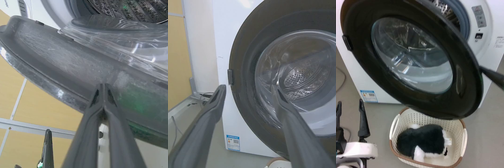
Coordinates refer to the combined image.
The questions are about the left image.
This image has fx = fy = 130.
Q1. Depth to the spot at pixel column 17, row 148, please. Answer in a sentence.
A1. The spot at pixel column 17, row 148 sits about 1091 mm away.

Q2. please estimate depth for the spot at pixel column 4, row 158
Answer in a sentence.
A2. The camera is 1056 mm from the spot at pixel column 4, row 158.

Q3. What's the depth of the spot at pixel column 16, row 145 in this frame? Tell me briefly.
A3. 1085 mm.

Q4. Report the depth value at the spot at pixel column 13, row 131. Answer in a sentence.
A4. I'd estimate 1077 mm.

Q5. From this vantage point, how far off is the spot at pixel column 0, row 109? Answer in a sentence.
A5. It's 1031 mm away.

